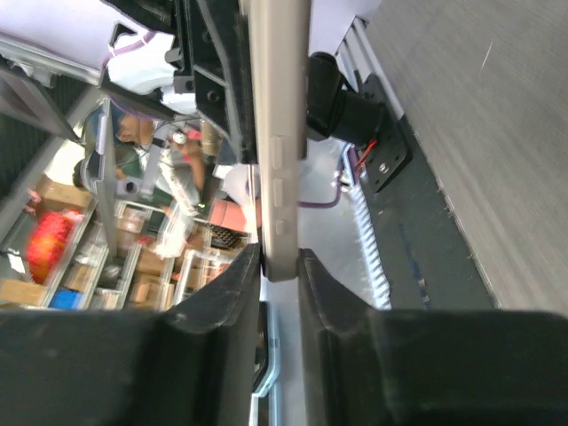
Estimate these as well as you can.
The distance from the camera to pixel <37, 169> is 363 cm.
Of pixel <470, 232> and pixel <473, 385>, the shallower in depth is pixel <473, 385>.
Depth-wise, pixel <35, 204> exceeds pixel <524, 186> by 329 cm.
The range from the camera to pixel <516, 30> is 29 cm.
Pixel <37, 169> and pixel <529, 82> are 439 cm apart.
